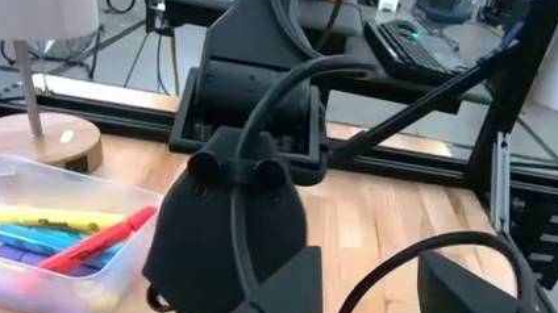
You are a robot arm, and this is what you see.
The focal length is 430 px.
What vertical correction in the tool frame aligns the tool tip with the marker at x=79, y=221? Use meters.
down: 0.109 meters
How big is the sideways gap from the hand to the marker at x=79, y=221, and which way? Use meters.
left: 0.259 meters
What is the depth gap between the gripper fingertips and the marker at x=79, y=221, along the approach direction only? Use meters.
0.277 meters
